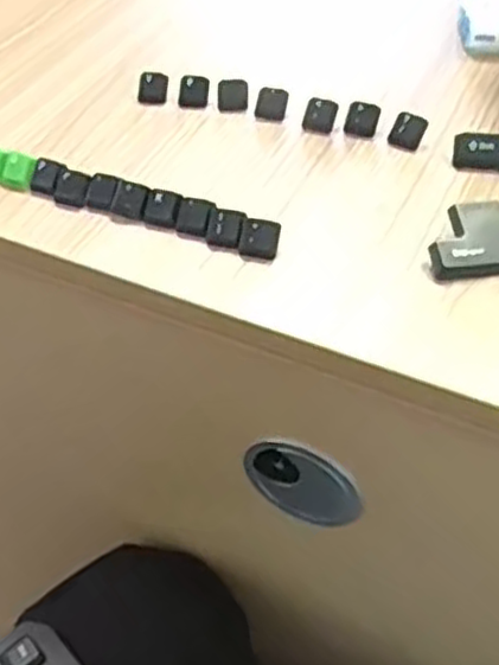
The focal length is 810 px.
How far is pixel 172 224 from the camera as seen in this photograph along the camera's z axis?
1.295 feet

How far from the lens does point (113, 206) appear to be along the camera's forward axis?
1.329 ft

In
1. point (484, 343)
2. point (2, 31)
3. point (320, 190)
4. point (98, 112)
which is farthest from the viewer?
point (2, 31)

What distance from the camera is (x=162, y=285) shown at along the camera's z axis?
1.216 ft

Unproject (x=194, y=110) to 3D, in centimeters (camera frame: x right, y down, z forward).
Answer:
(-3.3, -13.3, 47.6)

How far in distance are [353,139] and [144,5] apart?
0.225m

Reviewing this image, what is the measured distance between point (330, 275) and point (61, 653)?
0.252 m

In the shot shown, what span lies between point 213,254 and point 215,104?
0.134 metres

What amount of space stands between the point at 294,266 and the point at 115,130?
15.6 cm

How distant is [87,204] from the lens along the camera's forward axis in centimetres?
40.9

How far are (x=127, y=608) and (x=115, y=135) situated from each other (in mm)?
330

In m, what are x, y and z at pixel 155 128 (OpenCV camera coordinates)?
(-0.055, -0.119, 0.463)

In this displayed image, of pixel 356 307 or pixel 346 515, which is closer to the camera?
pixel 356 307

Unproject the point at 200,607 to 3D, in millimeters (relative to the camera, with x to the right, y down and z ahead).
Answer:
(-34, 191, 578)

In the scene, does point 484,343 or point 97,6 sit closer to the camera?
point 484,343

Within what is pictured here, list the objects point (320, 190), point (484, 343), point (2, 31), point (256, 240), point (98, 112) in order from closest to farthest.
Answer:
point (484, 343)
point (256, 240)
point (320, 190)
point (98, 112)
point (2, 31)

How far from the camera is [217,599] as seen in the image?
57.9cm

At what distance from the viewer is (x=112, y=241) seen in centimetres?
39.1

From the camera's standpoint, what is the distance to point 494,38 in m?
0.501

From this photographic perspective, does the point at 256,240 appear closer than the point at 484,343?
No

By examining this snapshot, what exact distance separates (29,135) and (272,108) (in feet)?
0.479

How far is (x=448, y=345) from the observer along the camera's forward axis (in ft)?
1.117

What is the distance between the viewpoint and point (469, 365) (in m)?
0.332
